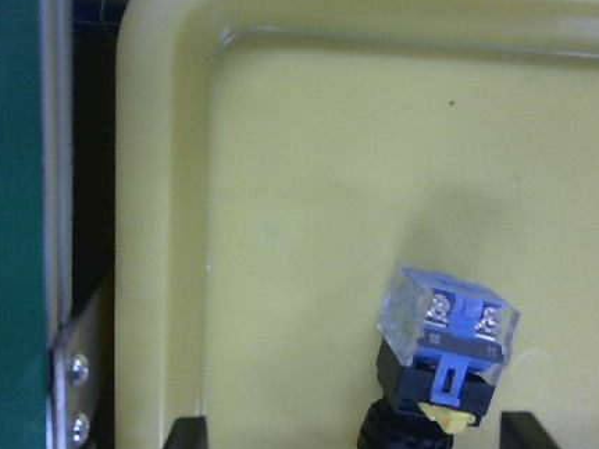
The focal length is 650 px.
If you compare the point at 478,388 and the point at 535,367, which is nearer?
the point at 478,388

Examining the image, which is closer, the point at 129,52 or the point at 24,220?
the point at 24,220

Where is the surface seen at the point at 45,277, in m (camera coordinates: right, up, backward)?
(-0.053, -0.011, -0.135)

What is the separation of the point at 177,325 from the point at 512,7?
0.428ft

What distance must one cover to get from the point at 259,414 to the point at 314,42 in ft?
0.406

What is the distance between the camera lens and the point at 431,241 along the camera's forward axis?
21.4 cm

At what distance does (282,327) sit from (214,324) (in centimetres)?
2.2

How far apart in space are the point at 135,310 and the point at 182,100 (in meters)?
0.059

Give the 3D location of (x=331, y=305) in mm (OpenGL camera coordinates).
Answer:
(11, -27, -215)

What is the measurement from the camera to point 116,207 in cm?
17.4

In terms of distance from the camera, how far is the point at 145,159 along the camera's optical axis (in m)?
0.171

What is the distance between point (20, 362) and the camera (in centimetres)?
13.7

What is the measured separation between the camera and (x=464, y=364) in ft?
0.605

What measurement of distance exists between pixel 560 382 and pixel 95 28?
0.639 ft

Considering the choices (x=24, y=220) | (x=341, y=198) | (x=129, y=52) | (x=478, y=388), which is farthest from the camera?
(x=341, y=198)

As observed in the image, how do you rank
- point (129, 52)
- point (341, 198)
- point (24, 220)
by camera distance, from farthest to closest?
1. point (341, 198)
2. point (129, 52)
3. point (24, 220)

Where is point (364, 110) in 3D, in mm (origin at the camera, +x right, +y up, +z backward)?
(21, 36, -203)

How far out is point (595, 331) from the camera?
0.745 ft

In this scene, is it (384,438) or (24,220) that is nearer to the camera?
(24,220)

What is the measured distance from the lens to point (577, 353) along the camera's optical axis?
8.99 inches

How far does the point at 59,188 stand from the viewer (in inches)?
5.39

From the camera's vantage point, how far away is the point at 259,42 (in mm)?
193

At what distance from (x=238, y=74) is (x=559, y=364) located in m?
0.149
